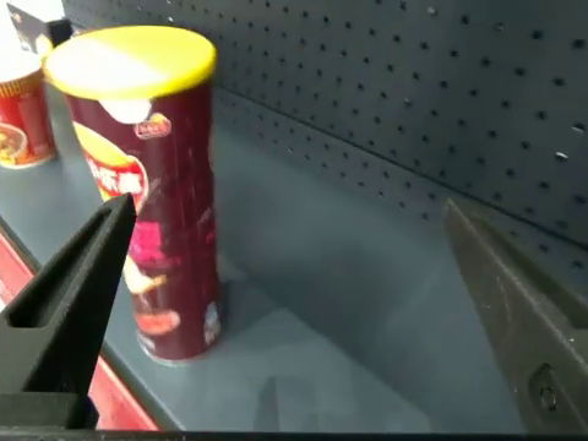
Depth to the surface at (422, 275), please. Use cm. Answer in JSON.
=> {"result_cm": 38.3}
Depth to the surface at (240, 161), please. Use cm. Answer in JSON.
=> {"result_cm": 50.1}
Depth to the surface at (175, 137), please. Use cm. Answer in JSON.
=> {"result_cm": 17.1}
